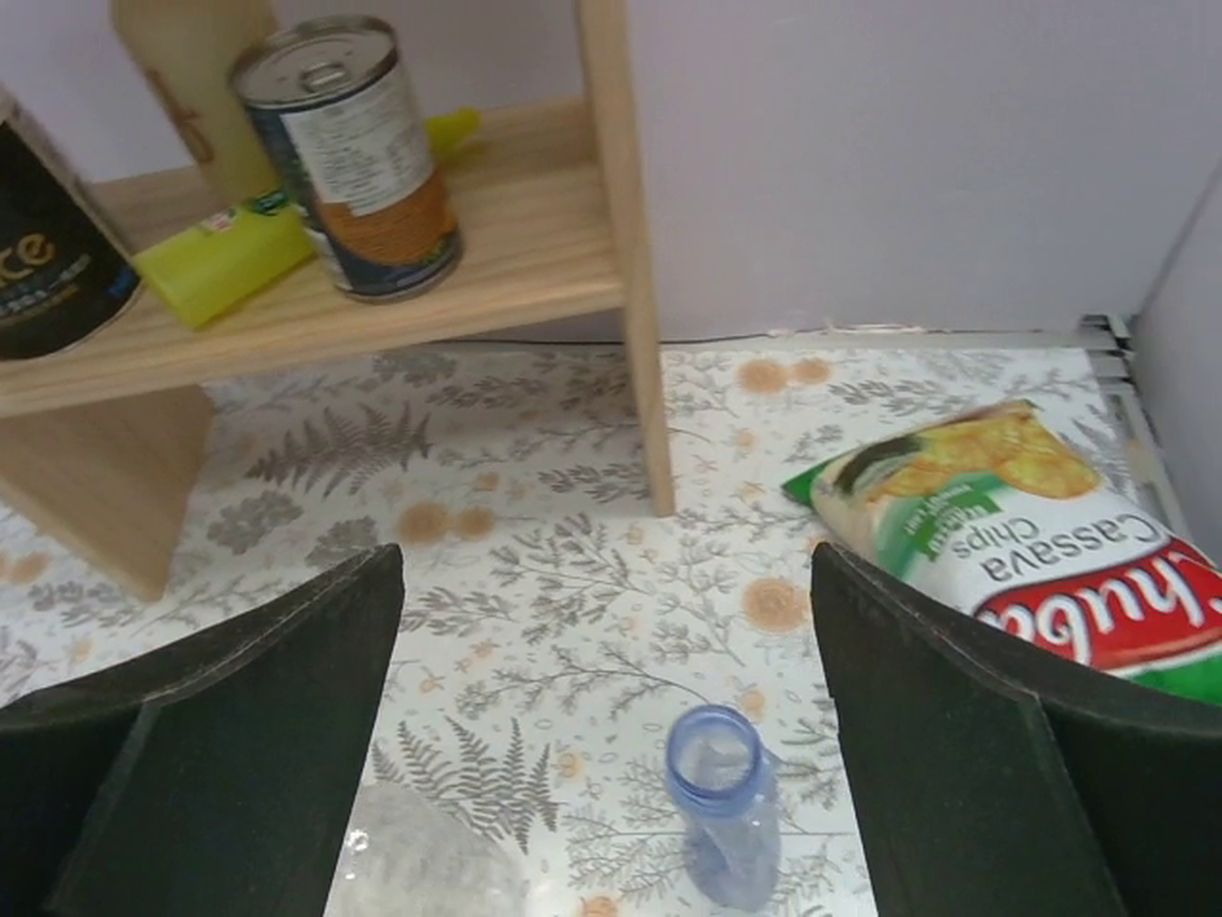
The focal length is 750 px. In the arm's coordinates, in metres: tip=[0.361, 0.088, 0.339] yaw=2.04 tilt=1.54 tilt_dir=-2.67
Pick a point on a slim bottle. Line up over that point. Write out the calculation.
Slim bottle: at (184, 42)
Where the gripper would land: (688, 873)
Offset right in the picture ≈ -0.212 m
Offset up in the picture ≈ 0.313 m
Picture right, in the arm's axes = (cos(yaw), sin(yaw)) = (cos(2.04), sin(2.04)) = (-0.452, 0.892)
Picture up, in the arm's axes = (-sin(yaw), cos(yaw)) = (-0.892, -0.452)
Move = offset right * picture right + offset up * picture up = -0.212 * (-0.452, 0.892) + 0.313 * (-0.892, -0.452) = (-0.183, -0.331) m
Goal = tip + move = (0.361, 0.088) + (-0.183, -0.331) = (0.178, -0.243) m
Length of the move = sqrt((-0.183)^2 + (-0.331)^2) = 0.378 m
Lined up to begin with (within 0.02 m)? 0.378 >= 0.02, so no
